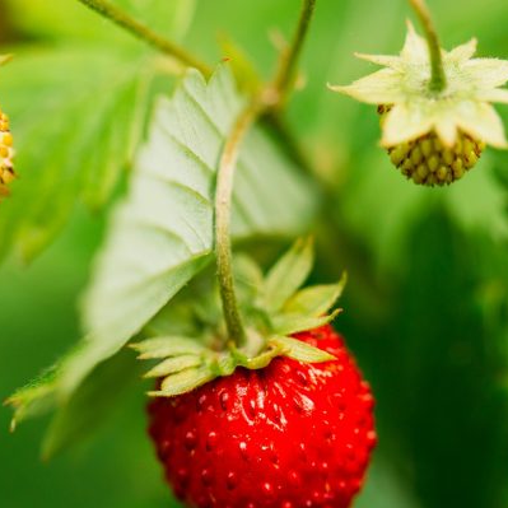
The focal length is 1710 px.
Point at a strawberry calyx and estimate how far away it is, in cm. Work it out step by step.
Position in the image: (261, 316)
Edges: (144, 374), (343, 278)
Span in pixels = √((343 - 144)² + (374 - 278)²) = 221 px
Real span ≈ 1.3 cm
Distance = focal length × real span / span in pixels = 1710 × 1.3 / 221 = 10.1 cm
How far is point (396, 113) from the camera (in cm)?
9.0
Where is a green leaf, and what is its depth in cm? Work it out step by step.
Position in the image: (177, 219)
Edges: (65, 400), (243, 102)
Span in pixels = √((243 - 65)² + (400 - 102)²) = 347 px
Real span ≈ 1.9 cm
Distance = focal length × real span / span in pixels = 1710 × 1.9 / 347 = 9.4 cm
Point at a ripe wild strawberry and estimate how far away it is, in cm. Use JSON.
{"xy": [261, 408], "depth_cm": 9.7}
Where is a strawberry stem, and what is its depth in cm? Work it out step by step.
Position in the image: (227, 217)
Edges: (229, 339), (257, 94)
Span in pixels = √((257 - 229)² + (339 - 94)²) = 247 px
Real span ≈ 1.4 cm
Distance = focal length × real span / span in pixels = 1710 × 1.4 / 247 = 9.7 cm
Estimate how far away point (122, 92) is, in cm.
11.2
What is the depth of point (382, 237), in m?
0.13
